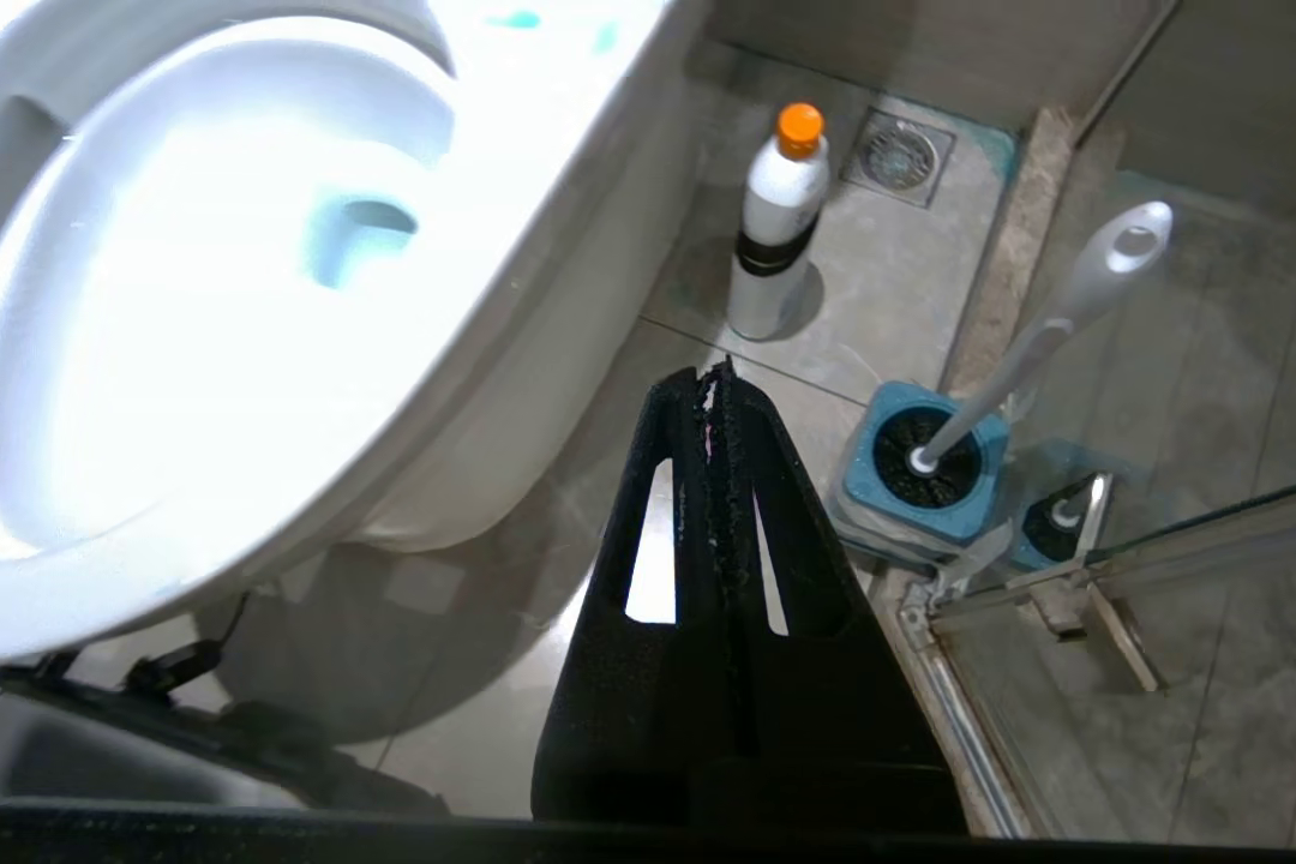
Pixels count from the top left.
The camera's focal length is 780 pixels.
[INFO] required jaw opening for the white bottle: 6.1 cm
